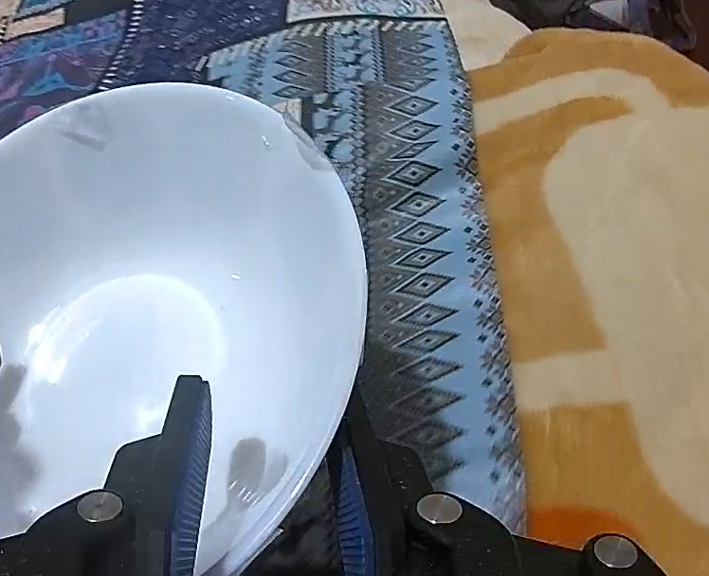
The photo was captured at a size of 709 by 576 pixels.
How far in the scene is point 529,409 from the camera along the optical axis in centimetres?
19.8

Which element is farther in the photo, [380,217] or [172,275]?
[380,217]

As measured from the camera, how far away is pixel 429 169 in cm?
26.7

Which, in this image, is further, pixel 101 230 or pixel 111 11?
pixel 111 11

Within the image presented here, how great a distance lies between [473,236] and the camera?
0.251 m

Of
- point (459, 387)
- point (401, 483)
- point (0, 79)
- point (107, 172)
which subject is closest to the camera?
point (401, 483)

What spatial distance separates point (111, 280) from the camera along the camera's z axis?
171mm

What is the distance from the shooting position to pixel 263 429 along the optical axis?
0.133 meters

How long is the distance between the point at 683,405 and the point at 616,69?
0.163 m

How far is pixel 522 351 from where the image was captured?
8.35 inches

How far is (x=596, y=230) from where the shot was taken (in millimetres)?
224

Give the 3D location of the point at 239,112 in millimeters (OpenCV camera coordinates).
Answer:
(-29, -45, 144)

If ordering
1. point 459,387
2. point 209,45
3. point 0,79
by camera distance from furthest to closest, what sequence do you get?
point 0,79, point 209,45, point 459,387

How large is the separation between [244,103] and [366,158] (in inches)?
5.56

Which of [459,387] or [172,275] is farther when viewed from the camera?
[459,387]

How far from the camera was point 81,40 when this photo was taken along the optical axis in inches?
22.43

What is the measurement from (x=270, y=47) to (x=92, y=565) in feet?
1.365

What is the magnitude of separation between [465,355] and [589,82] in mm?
145

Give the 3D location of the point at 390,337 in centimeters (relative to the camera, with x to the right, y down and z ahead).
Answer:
(1.5, 2.0, 23.1)

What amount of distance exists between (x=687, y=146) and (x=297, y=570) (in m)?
0.228

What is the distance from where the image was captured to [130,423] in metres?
0.151

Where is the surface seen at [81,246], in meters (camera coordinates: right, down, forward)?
(-0.085, -0.013, 0.169)

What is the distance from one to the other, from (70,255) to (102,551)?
4.96 inches
